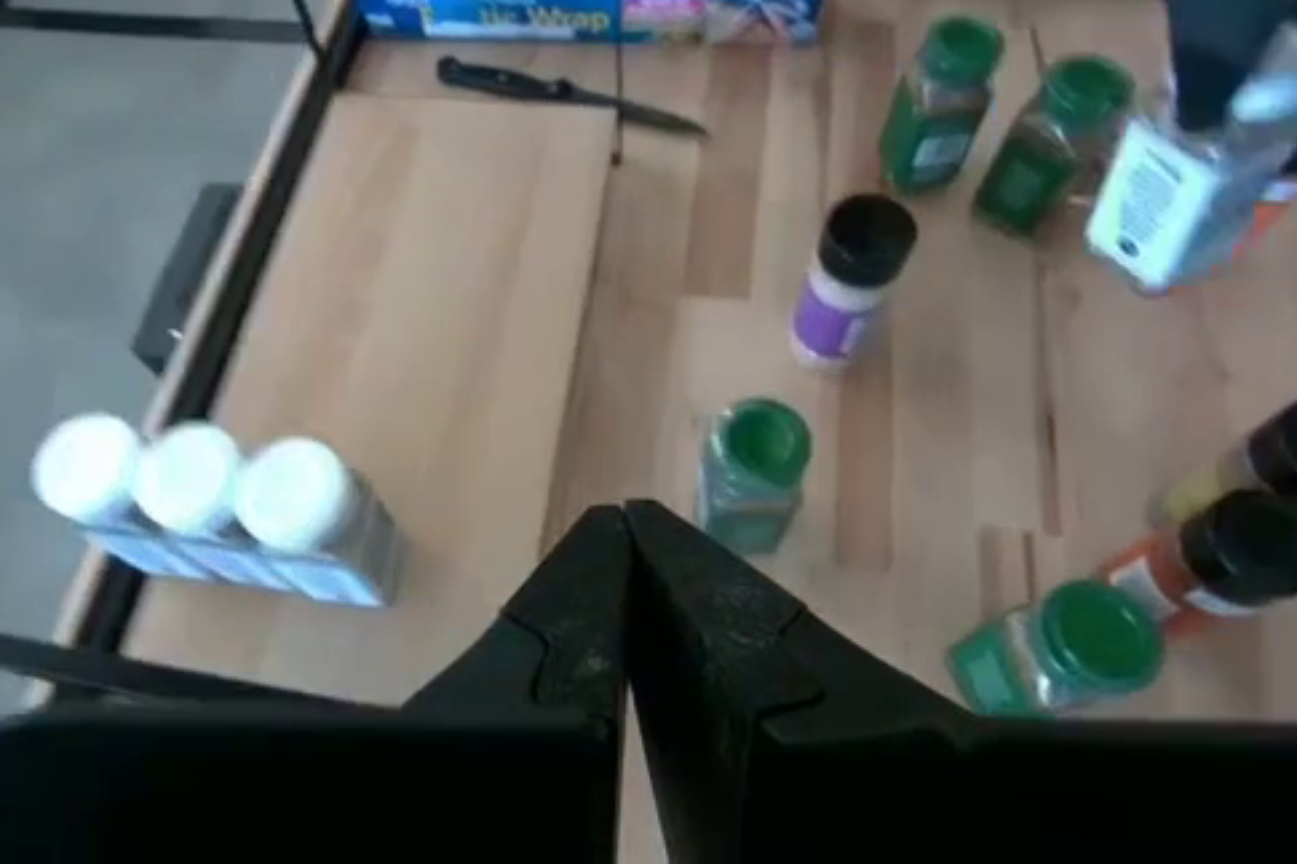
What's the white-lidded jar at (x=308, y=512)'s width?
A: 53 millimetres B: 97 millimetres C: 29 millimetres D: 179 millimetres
A
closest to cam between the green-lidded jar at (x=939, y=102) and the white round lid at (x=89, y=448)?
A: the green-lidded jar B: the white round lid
B
